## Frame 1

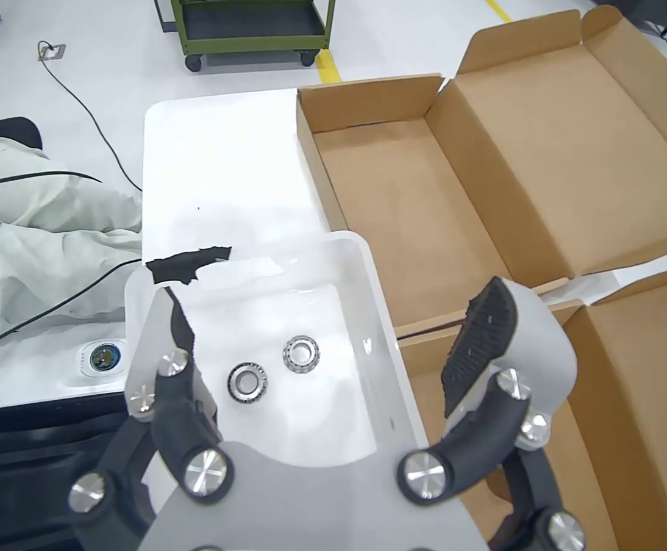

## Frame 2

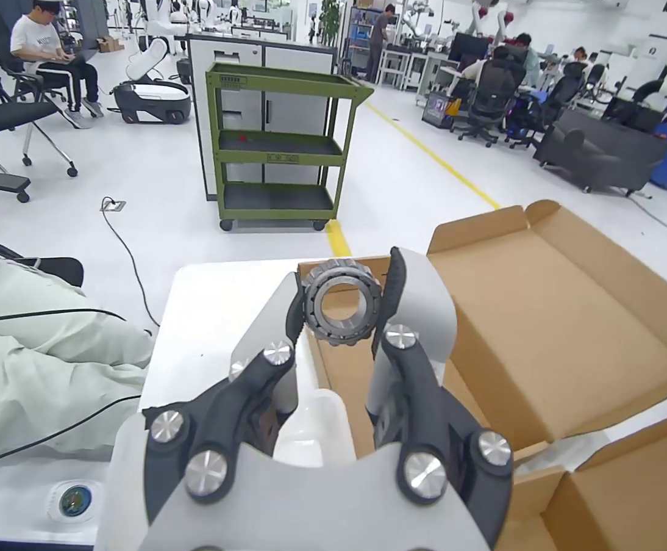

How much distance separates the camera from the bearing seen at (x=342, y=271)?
roughly 0.116 m
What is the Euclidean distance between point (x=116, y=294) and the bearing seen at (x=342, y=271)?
roughly 1.406 m
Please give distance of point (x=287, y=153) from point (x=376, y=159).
roughly 1.402 m
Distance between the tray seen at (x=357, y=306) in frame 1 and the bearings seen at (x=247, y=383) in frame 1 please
roughly 0.130 m
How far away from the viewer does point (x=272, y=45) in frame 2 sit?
roughly 1.317 m
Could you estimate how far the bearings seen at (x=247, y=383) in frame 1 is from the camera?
roughly 0.282 m
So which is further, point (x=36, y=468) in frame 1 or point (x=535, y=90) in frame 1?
point (x=36, y=468) in frame 1
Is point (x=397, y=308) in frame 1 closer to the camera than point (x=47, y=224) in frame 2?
yes
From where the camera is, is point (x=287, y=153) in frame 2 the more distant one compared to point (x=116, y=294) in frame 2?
yes
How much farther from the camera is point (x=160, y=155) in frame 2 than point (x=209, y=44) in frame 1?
1.049 m
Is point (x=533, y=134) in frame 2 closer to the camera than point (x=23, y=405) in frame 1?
no
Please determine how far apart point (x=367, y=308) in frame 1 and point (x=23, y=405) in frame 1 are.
roughly 0.611 m
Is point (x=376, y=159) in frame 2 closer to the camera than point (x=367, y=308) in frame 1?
no
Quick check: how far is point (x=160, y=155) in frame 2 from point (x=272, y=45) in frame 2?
roughly 1.395 m
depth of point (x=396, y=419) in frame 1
roughly 0.231 m
